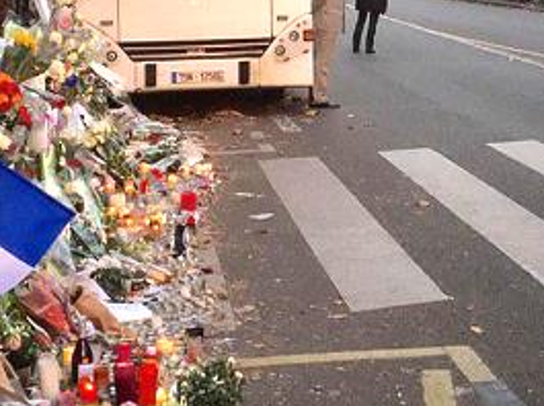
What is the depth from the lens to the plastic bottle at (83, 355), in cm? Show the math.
Opposite edges: (80, 335), (77, 384)
Actual span across the line of sight ≈ 19.9 cm
Apparent span = √((80 − 77)² + (384 − 335)²) = 49 px
Focal length ≈ 1270 px
Depth = focal length × actual span / apparent span = 1270 × 19.9 / 49 = 515.8 cm
